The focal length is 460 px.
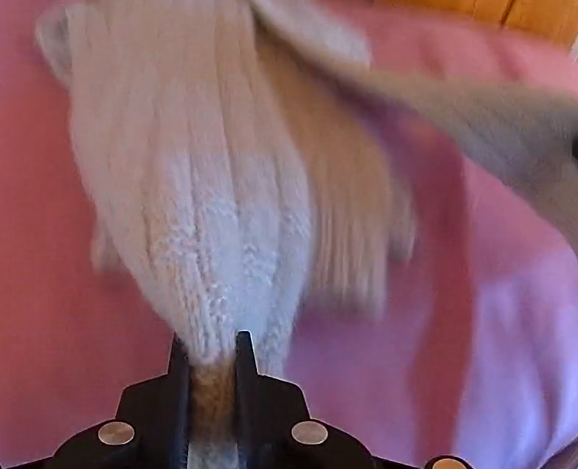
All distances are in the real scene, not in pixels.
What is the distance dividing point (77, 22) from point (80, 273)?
0.206 metres

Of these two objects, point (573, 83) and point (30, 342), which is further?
point (573, 83)

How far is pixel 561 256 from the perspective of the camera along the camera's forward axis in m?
0.318

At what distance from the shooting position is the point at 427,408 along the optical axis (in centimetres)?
19.9

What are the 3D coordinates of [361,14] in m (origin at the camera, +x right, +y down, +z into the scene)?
(0.102, -0.281, 0.536)

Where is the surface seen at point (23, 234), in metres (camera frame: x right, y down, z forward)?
(-0.132, 0.000, 0.201)

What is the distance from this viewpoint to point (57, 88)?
27.5 centimetres

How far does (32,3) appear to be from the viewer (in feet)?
1.119

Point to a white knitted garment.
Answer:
[183,155]

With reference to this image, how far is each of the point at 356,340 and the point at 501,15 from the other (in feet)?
2.707

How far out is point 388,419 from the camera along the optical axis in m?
0.190

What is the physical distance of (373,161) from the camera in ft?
0.777

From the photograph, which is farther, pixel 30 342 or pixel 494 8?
pixel 494 8

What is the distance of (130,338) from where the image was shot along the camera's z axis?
18.5cm

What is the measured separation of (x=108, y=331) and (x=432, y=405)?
0.506ft

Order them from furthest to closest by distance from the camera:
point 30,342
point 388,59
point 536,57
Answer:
point 536,57, point 388,59, point 30,342

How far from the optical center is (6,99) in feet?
0.834

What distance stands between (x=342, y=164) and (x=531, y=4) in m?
0.823
